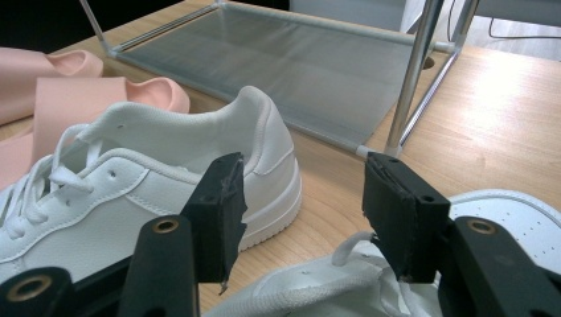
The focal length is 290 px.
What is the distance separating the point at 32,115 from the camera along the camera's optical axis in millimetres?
373

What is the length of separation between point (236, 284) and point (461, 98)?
316 millimetres

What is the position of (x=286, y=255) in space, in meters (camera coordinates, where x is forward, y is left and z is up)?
(0.213, -0.005, -0.072)

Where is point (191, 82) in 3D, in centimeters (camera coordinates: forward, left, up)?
(38.6, 11.8, 10.3)

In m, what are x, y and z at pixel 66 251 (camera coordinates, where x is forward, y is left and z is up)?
(0.159, 0.118, -0.052)

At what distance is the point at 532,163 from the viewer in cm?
25.9

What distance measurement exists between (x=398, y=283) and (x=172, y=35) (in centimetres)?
54.1

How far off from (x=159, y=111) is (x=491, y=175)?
281 millimetres

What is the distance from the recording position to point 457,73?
1.201ft

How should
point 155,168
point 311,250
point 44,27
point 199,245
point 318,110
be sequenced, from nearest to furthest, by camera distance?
point 199,245 → point 155,168 → point 311,250 → point 318,110 → point 44,27

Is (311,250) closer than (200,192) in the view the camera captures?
No

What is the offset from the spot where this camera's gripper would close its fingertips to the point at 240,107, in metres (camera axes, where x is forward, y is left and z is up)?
(0.094, 0.037, 0.045)

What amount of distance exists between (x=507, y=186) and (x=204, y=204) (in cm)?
27.4

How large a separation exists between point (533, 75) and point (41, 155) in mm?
536

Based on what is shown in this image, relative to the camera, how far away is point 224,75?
15.71 inches

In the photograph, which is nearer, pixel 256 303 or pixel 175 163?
pixel 256 303

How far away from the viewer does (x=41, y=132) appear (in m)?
0.24

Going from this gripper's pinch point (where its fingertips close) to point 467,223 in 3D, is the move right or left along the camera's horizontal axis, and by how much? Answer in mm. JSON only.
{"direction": "right", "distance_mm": 36}

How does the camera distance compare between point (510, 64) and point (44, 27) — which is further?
point (44, 27)

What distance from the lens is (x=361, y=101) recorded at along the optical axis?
0.34m

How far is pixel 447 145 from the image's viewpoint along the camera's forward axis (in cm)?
28.1

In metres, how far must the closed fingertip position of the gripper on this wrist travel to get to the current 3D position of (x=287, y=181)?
0.09

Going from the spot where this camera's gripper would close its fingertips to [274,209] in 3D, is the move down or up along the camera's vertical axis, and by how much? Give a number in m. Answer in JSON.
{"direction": "down", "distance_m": 0.028}

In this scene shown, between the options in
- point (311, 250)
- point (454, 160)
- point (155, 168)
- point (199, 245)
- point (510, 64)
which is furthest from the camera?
point (510, 64)

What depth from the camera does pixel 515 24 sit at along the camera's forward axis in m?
1.76

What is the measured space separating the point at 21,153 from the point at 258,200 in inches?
9.84

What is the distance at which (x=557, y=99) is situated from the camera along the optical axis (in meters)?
0.32
